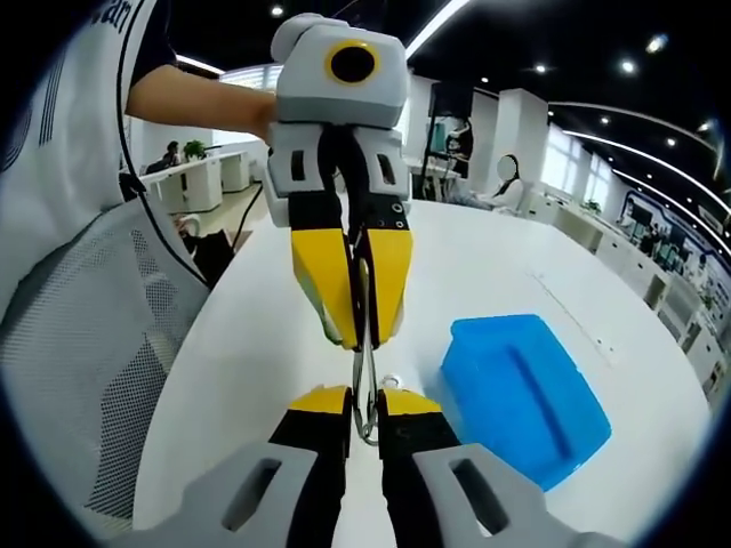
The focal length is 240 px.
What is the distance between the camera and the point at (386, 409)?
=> 8.4 centimetres
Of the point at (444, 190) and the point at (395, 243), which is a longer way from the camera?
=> the point at (444, 190)
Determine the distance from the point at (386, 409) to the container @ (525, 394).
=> 20.0 centimetres
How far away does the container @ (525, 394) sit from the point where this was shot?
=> 18.9 centimetres
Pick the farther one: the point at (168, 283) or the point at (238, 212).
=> the point at (238, 212)
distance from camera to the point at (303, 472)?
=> 4.6 centimetres
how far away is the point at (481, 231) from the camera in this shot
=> 60.4 centimetres
